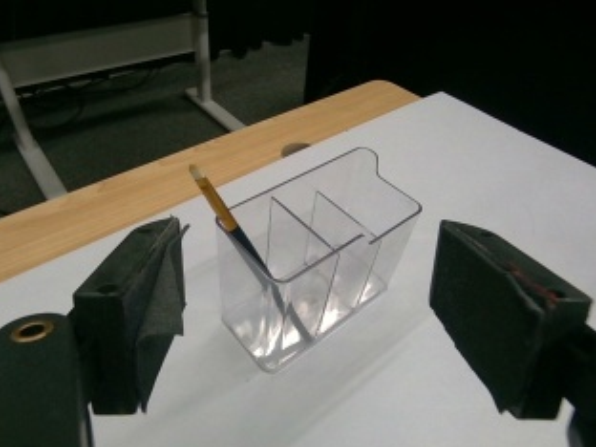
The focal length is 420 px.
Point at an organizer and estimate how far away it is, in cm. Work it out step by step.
Position in the image: (327, 224)
Endpoints: (222, 317), (389, 184)
Apparent size = √((389 - 222)² + (317 - 184)²) = 213 px
Real size ≈ 15.0 cm
Depth = focal length · real size / apparent size = 420 · 15.0 / 213 = 29.6 cm
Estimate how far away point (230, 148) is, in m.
0.50
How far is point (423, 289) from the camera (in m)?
0.34
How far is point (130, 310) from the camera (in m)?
0.07
